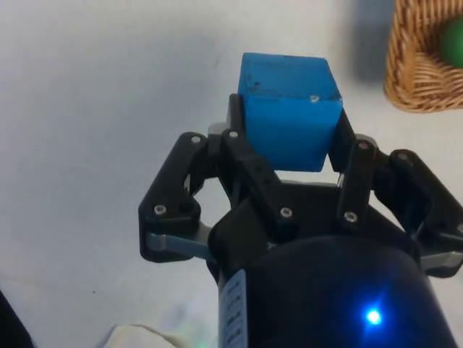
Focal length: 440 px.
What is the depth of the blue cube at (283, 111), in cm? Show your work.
Actual size ~ 4.2 cm
Endpoints: (244, 109), (339, 116)
Size in the image = sqrt((339 - 244)**2 + (116 - 109)**2) = 95 px
Depth = focal length * actual size / size in the image = 440 * 4.2 / 95 = 19.5 cm
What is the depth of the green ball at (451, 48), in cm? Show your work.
Actual size ~ 3.2 cm
Endpoints: (451, 22), (451, 64)
Size in the image = 64 - 22 = 42 px
Depth = focal length * actual size / size in the image = 440 * 3.2 / 42 = 33.5 cm
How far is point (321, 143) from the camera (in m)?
0.205
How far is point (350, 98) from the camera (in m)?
0.425
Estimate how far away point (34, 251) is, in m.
0.555
